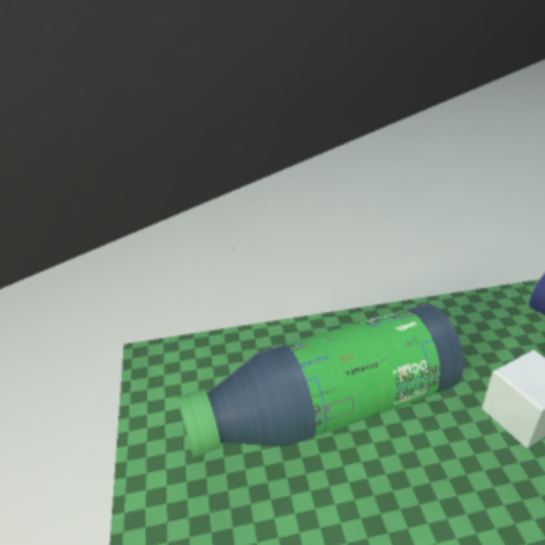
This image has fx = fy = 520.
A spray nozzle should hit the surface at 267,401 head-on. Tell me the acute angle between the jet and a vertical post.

47°

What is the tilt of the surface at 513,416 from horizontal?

90°

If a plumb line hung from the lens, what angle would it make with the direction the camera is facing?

56°

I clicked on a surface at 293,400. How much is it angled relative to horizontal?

49°

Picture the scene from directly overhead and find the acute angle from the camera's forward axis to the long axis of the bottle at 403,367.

72°

